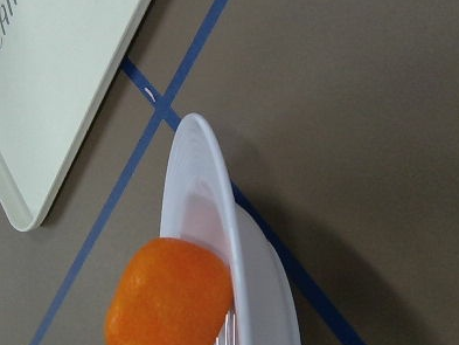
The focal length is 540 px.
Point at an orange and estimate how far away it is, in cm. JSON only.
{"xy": [172, 302], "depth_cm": 20.8}
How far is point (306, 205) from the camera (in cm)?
27.8
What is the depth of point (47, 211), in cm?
44.9
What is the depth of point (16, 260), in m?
0.50
